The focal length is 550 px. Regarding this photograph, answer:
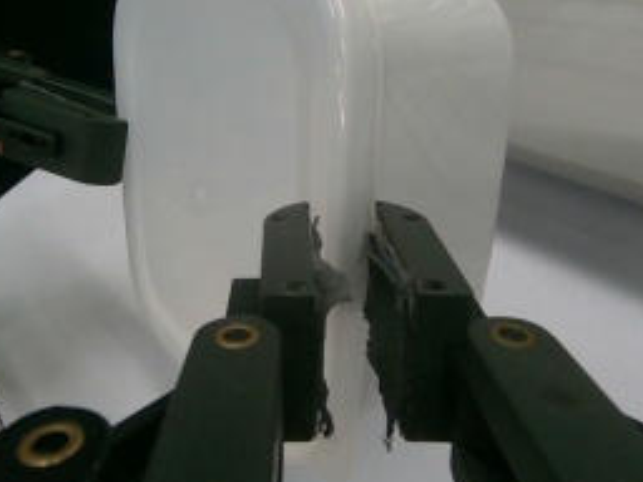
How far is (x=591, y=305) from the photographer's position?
0.775ft

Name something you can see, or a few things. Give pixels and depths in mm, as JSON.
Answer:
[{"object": "container", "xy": [267, 79], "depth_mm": 133}]

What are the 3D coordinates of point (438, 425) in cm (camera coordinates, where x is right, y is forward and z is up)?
(1.7, 8.1, -2.7)

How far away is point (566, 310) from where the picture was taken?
0.238 meters

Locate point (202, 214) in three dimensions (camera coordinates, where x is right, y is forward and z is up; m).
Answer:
(-0.039, 0.178, 0.009)

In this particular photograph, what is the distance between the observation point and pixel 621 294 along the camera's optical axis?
0.234 meters

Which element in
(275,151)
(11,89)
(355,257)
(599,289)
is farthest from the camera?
(599,289)

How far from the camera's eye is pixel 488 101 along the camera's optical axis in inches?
6.31

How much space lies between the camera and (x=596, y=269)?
9.61 inches

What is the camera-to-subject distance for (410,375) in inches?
3.11

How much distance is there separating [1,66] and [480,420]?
7.91 inches

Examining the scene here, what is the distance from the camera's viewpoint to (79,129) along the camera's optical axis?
176mm

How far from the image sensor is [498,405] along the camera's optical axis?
0.063 meters

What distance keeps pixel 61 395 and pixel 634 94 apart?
347 mm

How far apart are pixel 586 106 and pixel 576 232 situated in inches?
2.81

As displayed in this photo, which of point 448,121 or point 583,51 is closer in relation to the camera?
point 448,121

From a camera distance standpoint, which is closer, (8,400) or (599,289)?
(599,289)

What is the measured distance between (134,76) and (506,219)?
18.7 centimetres
